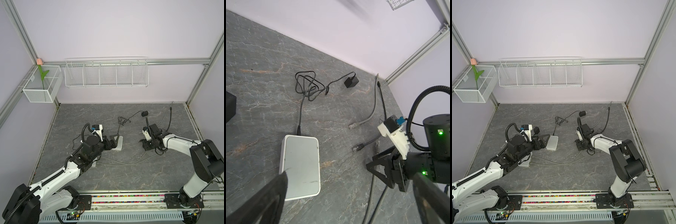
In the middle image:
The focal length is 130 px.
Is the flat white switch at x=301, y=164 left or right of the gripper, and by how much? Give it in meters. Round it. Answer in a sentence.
For the fingers to line up with the flat white switch at x=301, y=164, the hand should shift 0.08 m to the left.

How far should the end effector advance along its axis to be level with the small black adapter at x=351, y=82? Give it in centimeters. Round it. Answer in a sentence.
In the pointing direction, the distance still to close between the jaws and the small black adapter at x=351, y=82 is 41 cm.

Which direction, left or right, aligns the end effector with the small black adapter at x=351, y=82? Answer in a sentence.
The small black adapter at x=351, y=82 is positioned to the gripper's right.

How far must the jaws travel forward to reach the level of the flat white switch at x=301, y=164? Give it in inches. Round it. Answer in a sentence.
The approach depth from the fingertips to the flat white switch at x=301, y=164 is about 4 in.

